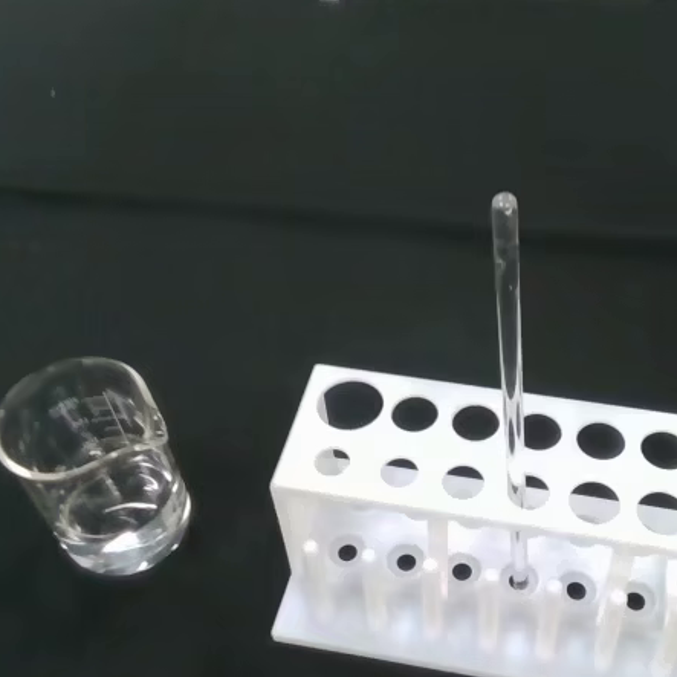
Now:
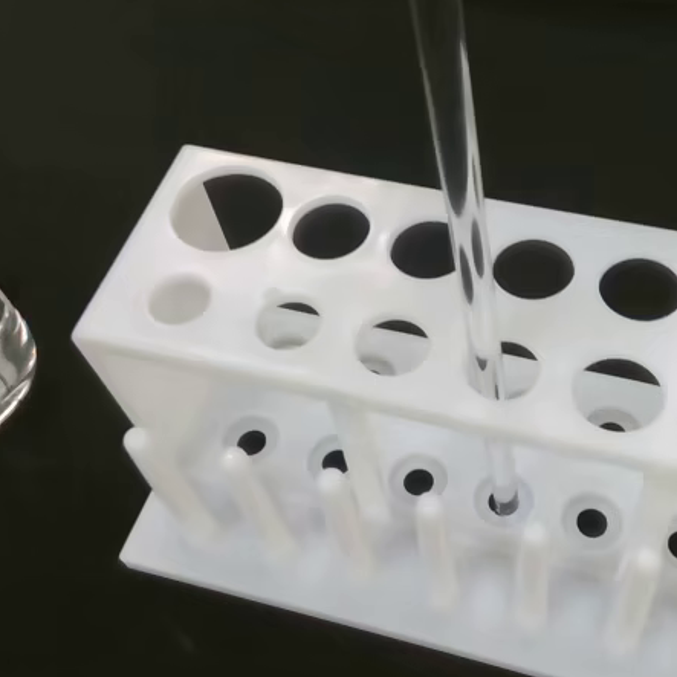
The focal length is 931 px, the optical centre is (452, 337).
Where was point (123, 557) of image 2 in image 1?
[273, 633]
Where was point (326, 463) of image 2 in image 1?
[399, 564]
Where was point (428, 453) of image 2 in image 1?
[467, 552]
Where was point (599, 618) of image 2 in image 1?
[588, 649]
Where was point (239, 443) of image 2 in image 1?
[339, 554]
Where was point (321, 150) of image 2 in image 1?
[366, 349]
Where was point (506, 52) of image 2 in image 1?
[485, 275]
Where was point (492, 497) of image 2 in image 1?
[512, 578]
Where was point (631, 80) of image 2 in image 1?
[572, 293]
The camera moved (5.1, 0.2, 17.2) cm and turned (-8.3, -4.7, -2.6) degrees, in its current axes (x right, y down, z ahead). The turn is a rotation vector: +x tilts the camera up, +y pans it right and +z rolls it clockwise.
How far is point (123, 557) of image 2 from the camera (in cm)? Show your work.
Match in image 1: (273, 633)
Lens distortion: small
Corrected for the turn = (273, 633) rotated by (8.3, 4.7, 2.6) degrees = (346, 481)
Shift in x = 346 - 123 = 223 px
Pixels from centre = 346 - 452 = -106 px
Depth = (focal length * move right - pixels from centre * move ahead) / shift = (931 * 5.1 - (-106) * 17.2) / 223 = (4748.1 - (-1823.2)) / 223 = 6571.3 / 223 = 29.5 cm
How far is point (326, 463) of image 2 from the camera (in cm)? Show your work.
Match in image 1: (399, 564)
Lens distortion: small
Corrected for the turn = (399, 564) rotated by (8.3, 4.7, 2.6) degrees = (469, 424)
Shift in x = 469 - 326 = 143 px
Pixels from centre = 469 - 452 = 17 px
Depth = (focal length * move right - pixels from centre * move ahead) / shift = (931 * 5.1 - 17 * 17.2) / 143 = (4748.1 - 292.4) / 143 = 4455.7 / 143 = 31.2 cm
